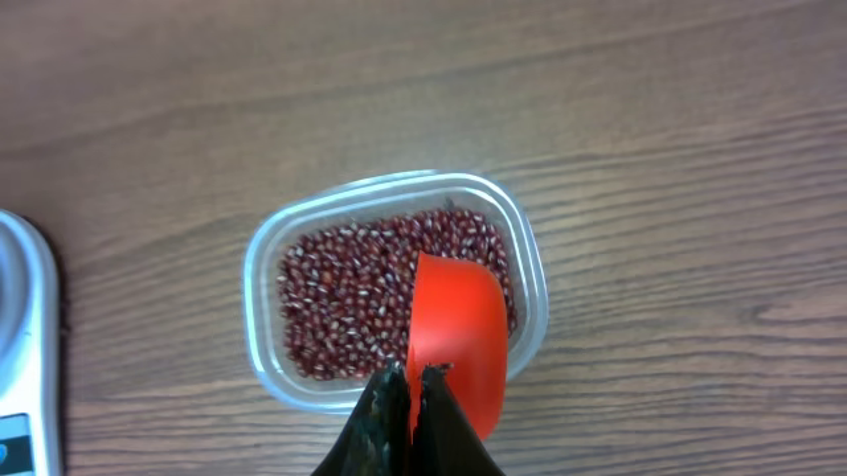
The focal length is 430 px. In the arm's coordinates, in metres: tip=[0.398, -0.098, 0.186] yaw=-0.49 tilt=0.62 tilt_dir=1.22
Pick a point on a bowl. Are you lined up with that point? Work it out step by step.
Bowl: pixel (406, 192)
Spot straight below the gripper: (449, 343)
Gap right in the picture: about -0.021 m
Gap up in the picture: about 0.085 m
Picture right, in the arm's axes = (cos(yaw), sin(yaw)) = (cos(-0.49), sin(-0.49)) = (0.882, -0.471)
Picture up, in the arm's axes = (-sin(yaw), cos(yaw)) = (0.471, 0.882)
Move = gap right * picture right + gap up * picture up = -0.021 * (0.882, -0.471) + 0.085 * (0.471, 0.882) = (0.022, 0.085) m
Target = tip + move = (0.398, -0.098) + (0.022, 0.085) = (0.420, -0.013) m
Length of the move = sqrt(0.022^2 + 0.085^2) = 0.088 m
Lined up (within 0.02 m)? 0.088 >= 0.02, so no
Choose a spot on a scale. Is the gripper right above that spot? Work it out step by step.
Scale: pixel (31, 454)
Spot straight below the gripper: (449, 343)
Gap right in the picture: about -0.281 m
Gap up in the picture: about -0.077 m
Picture right, in the arm's axes = (cos(yaw), sin(yaw)) = (cos(-0.49), sin(-0.49)) = (0.882, -0.471)
Picture up, in the arm's axes = (-sin(yaw), cos(yaw)) = (0.471, 0.882)
Move = gap right * picture right + gap up * picture up = -0.281 * (0.882, -0.471) + (-0.077) * (0.471, 0.882) = (-0.284, 0.064) m
Target = tip + move = (0.398, -0.098) + (-0.284, 0.064) = (0.114, -0.034) m
Length of the move = sqrt((-0.284)^2 + 0.064^2) = 0.291 m
Lined up (within 0.02 m)? 0.291 >= 0.02, so no
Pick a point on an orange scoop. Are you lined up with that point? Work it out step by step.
Orange scoop: pixel (457, 335)
Spot straight below the gripper: (449, 343)
Gap right in the picture: about 0.008 m
Gap up in the picture: about 0.012 m
Picture right, in the arm's axes = (cos(yaw), sin(yaw)) = (cos(-0.49), sin(-0.49)) = (0.882, -0.471)
Picture up, in the arm's axes = (-sin(yaw), cos(yaw)) = (0.471, 0.882)
Move = gap right * picture right + gap up * picture up = 0.008 * (0.882, -0.471) + 0.012 * (0.471, 0.882) = (0.013, 0.007) m
Target = tip + move = (0.398, -0.098) + (0.013, 0.007) = (0.411, -0.091) m
Length of the move = sqrt(0.013^2 + 0.007^2) = 0.015 m
Lined up (within 0.02 m)? 0.015 < 0.02, so yes
